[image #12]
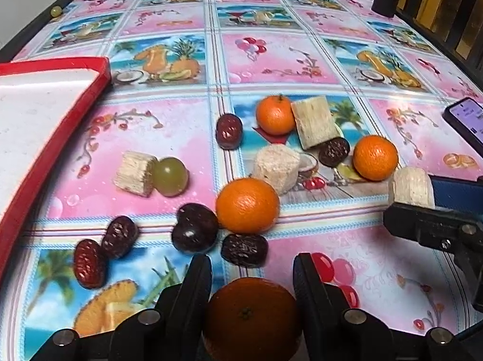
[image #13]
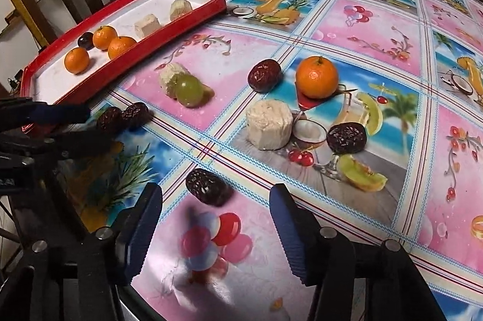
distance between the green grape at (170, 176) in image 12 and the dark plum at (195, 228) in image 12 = 0.04m
